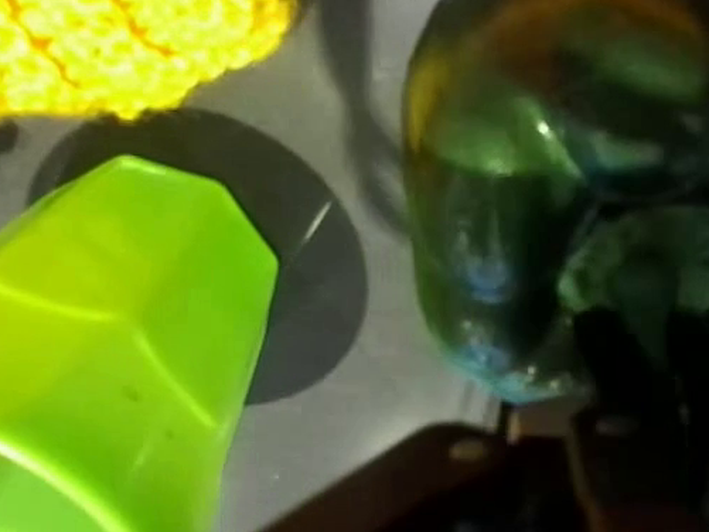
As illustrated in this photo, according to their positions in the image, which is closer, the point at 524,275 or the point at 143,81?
the point at 524,275

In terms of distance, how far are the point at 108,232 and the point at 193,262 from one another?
19mm

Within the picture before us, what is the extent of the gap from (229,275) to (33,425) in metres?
0.077

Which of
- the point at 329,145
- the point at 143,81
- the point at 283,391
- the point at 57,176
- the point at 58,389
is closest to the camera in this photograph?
the point at 58,389

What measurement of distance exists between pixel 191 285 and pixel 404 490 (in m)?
0.127

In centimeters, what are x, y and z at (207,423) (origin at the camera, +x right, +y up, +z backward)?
(-2.9, -3.2, -21.4)

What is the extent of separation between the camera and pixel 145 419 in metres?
0.197

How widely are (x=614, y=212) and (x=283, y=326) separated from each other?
150mm

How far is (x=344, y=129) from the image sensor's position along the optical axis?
0.828 feet

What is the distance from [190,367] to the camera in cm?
21.5

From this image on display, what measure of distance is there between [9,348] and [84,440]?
0.024 m

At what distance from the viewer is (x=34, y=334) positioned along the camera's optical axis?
19.8cm

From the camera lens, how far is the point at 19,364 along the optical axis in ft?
0.624

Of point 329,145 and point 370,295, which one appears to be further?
point 370,295

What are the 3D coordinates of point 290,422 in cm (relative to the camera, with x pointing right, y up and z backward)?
(-1.8, -4.6, -30.7)

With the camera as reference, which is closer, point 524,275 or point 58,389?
point 524,275

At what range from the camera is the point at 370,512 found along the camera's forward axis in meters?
0.108

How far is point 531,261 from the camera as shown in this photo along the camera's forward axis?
154mm

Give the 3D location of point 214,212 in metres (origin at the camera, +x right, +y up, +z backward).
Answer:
(-0.034, 0.013, -0.258)

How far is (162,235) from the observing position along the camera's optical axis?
0.239 metres

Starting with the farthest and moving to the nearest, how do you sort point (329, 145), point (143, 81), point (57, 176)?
point (57, 176)
point (329, 145)
point (143, 81)

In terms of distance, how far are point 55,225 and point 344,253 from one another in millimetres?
73

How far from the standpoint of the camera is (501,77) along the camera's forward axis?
14.9 centimetres
